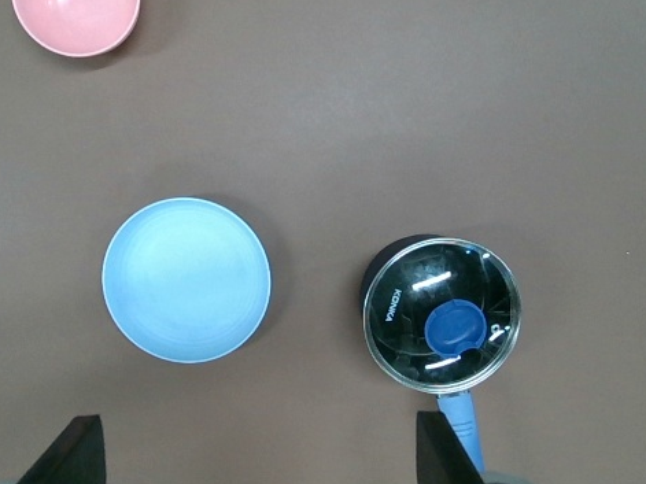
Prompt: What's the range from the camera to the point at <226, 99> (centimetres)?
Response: 61.2 cm

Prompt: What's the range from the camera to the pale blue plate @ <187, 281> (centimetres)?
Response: 61.5 cm

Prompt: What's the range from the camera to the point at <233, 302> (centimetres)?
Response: 62.1 cm

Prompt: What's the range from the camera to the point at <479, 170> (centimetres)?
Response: 63.8 cm

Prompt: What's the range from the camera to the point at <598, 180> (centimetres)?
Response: 64.8 cm

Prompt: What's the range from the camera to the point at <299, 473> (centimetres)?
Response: 66.7 cm

